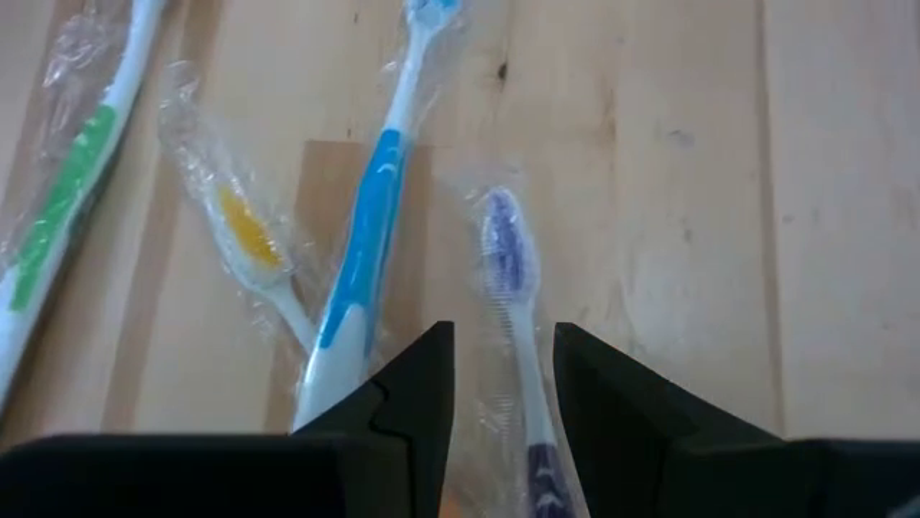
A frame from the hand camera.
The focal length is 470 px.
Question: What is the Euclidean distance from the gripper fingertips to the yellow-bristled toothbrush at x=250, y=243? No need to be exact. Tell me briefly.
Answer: The fingertips are 8 cm from the yellow-bristled toothbrush at x=250, y=243.

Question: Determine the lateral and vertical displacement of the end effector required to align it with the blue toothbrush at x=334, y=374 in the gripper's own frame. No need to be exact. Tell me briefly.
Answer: 4 cm to the left and 1 cm down, roughly.

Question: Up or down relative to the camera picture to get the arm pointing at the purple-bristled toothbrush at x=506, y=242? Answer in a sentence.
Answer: Shift up, then it points at the purple-bristled toothbrush at x=506, y=242.

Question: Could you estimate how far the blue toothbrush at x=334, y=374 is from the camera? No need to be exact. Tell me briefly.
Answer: Depth: 11 cm.

